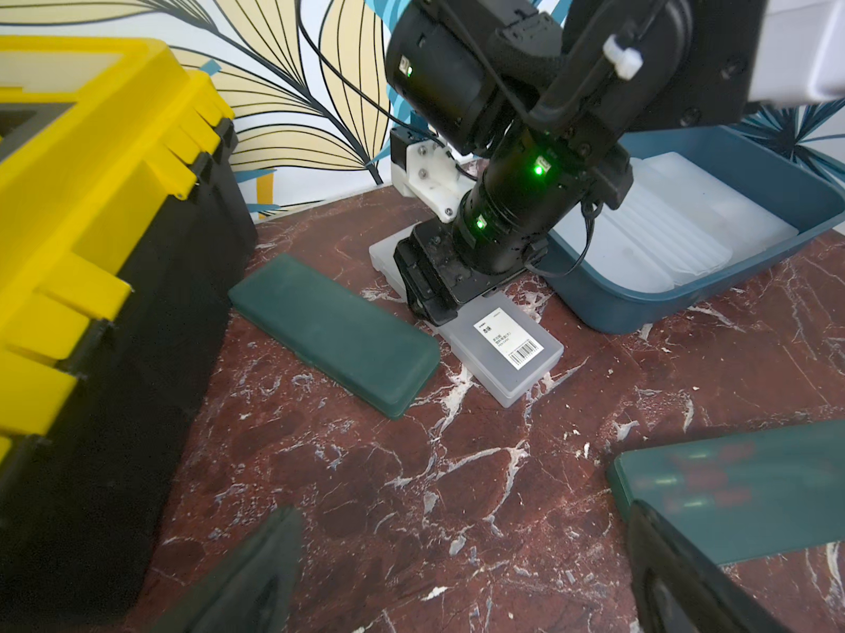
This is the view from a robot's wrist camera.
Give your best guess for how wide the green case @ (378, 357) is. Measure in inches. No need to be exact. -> 3
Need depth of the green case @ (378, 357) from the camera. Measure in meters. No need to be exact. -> 0.29
